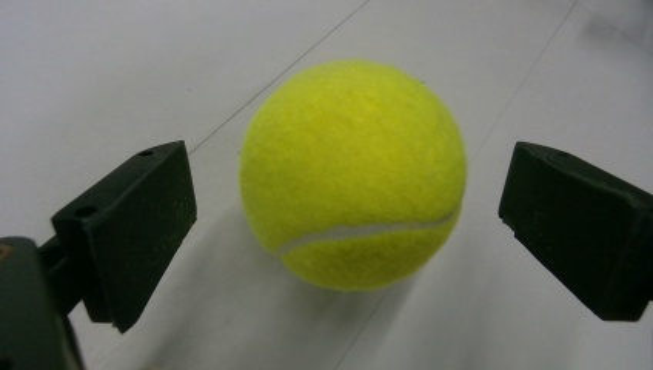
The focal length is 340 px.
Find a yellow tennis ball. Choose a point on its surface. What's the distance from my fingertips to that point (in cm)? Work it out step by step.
Where the fingertips would meet: pixel (341, 170), depth ≈ 10.8 cm
Yellow tennis ball: pixel (353, 174), depth ≈ 7.1 cm
Ahead = object depth - fingertip depth = 7.1 - 10.8 = -3.7 cm
Right of the fingertips ≈ 0.1 cm
Down from the fingertips ≈ 0.2 cm
Distance = sqrt(ahead^2 + right^2 + down^2) = sqrt((-3.7)^2 + 0.1^2 + 0.2^2) = 3.7 cm
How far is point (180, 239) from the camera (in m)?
0.084
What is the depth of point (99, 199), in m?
0.063
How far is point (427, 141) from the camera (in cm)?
7.6
